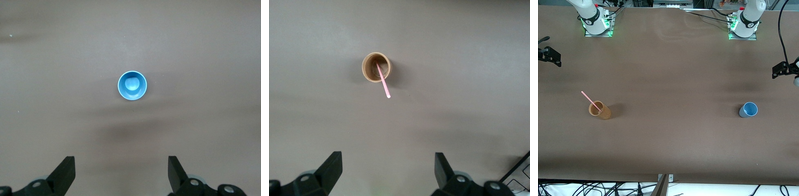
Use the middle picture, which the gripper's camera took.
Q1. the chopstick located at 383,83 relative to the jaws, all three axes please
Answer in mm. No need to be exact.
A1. The arm brings its fingertips to the chopstick located at 383,83 by translating the gripper 31 mm to the left, 71 mm up and 263 mm forward.

